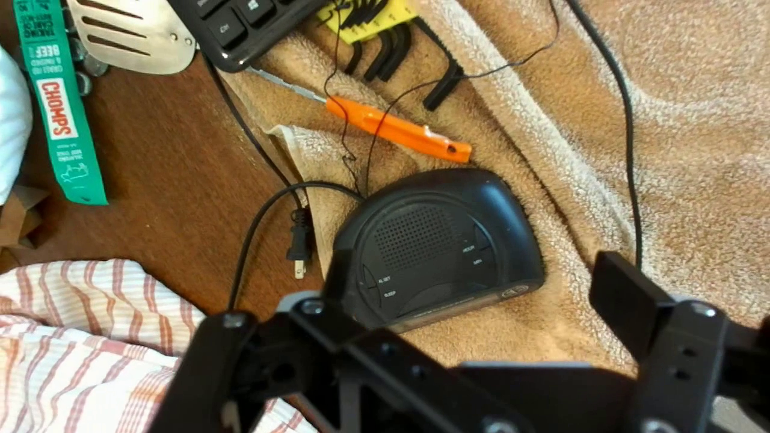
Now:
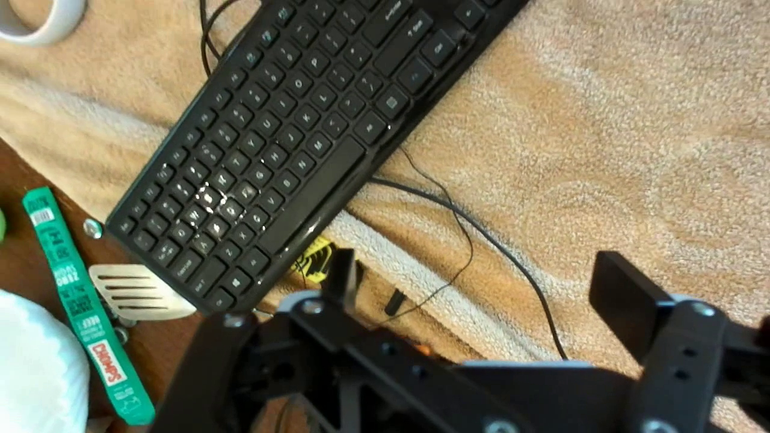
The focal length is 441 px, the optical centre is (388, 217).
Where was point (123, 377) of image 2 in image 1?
[72, 134]
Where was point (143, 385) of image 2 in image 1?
[96, 159]
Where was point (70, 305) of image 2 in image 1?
[26, 22]
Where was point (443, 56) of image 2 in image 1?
out of view
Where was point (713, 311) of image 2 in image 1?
on the gripper
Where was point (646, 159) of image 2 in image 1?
out of view
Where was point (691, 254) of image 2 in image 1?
out of view
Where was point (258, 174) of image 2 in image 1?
out of view
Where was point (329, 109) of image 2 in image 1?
out of view
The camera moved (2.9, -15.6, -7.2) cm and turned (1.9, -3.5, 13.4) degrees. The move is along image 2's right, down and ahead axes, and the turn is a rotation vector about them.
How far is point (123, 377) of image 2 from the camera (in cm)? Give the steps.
Same point in image 1: (72, 134)
Lens distortion: small
With the camera's turn undone = (72, 134) rotated by (-1.9, 3.5, -13.4) degrees = (103, 221)
Disparity in y = 221 − 377 = -156 px
Pixels from centre = 221 − 217 = 4 px
Depth = (focal length × move down − pixels from centre × move ahead) ÷ disparity = (441 × (-15.6) − 4 × (-7.2)) ÷ (-156) = (-6879.6 − (-28.8)) ÷ (-156) = -6850.8 ÷ (-156) = 43.9 cm
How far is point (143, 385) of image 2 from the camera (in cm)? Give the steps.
Same point in image 1: (96, 159)
Lens distortion: small
With the camera's turn undone = (96, 159) rotated by (-1.9, 3.5, -13.4) degrees = (130, 239)
Disparity in y = 239 − 385 = -146 px
Pixels from centre = 239 − 217 = 22 px
Depth = (focal length × move down − pixels from centre × move ahead) ÷ disparity = (441 × (-15.6) − 22 × (-7.2)) ÷ (-146) = (-6879.6 − (-158.4)) ÷ (-146) = -6721.2 ÷ (-146) = 46.0 cm
